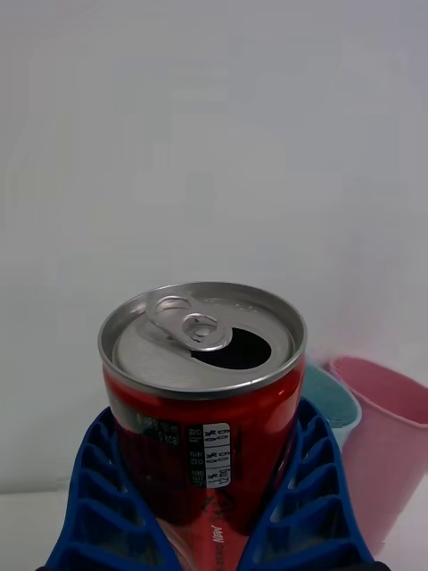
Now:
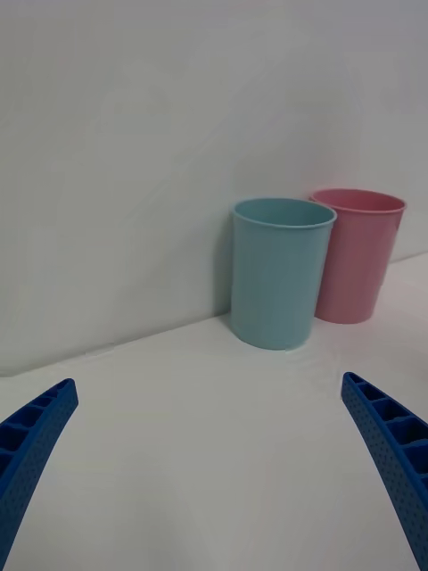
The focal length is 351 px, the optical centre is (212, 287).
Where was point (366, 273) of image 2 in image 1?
[382, 501]
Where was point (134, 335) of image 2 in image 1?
[35, 491]
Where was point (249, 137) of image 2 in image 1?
[266, 277]
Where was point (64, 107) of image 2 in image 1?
[28, 180]
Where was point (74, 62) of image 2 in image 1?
[60, 133]
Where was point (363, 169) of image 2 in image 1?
[399, 345]
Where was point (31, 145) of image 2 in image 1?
out of view
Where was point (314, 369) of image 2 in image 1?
out of view
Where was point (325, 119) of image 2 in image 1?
[366, 279]
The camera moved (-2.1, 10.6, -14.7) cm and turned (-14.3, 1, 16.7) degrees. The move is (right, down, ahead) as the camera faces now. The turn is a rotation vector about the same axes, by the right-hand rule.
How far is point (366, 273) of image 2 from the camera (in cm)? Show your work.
Same point in image 1: (382, 501)
Lens distortion: small
Corrected for the turn = (382, 501) rotated by (14.3, -1, -16.7) degrees = (396, 346)
Disparity in y = 346 - 273 = 73 px
Pixels from centre = 346 - 287 = 59 px
Depth = (focal length * move down - pixels from centre * move ahead) / disparity = (351 * 10.6 - 59 * (-14.7)) / 73 = (3720.6 - (-867.3)) / 73 = 4587.9 / 73 = 62.8 cm
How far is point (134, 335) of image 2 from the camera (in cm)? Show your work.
Same point in image 1: (35, 491)
Lens distortion: small
Corrected for the turn = (35, 491) rotated by (14.3, -1, -16.7) degrees = (96, 425)
Disparity in y = 425 - 335 = 90 px
Pixels from centre = 425 - 287 = 138 px
Depth = (focal length * move down - pixels from centre * move ahead) / disparity = (351 * 10.6 - 138 * (-14.7)) / 90 = (3720.6 - (-2028.6)) / 90 = 5749.2 / 90 = 63.9 cm
